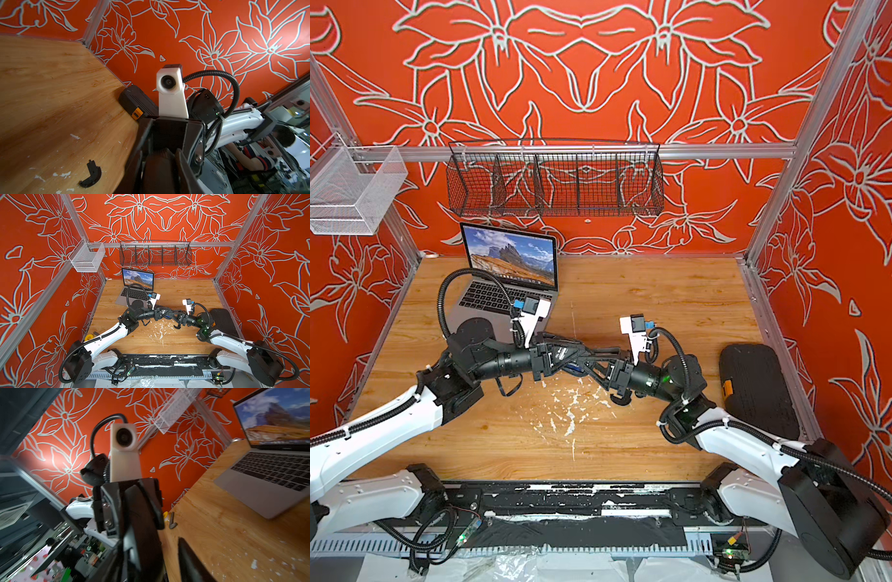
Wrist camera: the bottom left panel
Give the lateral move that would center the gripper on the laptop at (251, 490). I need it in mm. 331 millimetres to the right.
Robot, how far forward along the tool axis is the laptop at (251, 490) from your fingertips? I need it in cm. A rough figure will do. 25 centimetres.
